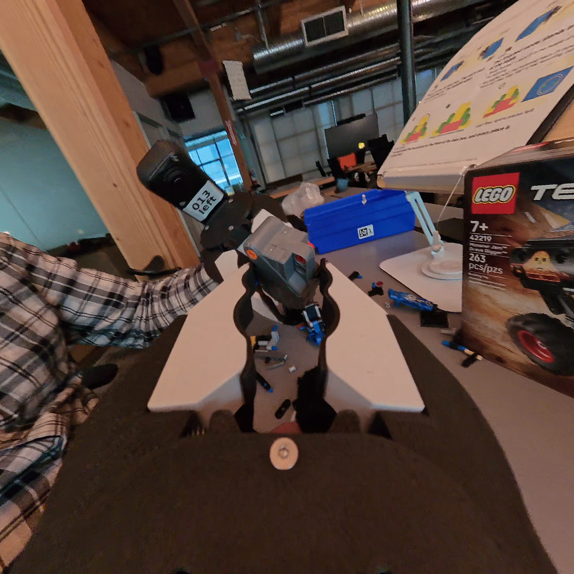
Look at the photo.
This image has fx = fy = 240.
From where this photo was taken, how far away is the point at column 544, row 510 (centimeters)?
15.1 cm
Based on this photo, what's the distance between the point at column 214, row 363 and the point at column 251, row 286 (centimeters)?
5.8 cm
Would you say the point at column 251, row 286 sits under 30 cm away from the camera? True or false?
true
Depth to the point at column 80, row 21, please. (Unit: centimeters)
64.2 cm
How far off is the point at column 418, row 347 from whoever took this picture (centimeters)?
7.9 cm
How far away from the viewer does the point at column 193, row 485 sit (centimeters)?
4.5 cm
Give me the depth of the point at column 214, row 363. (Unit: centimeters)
7.3 cm
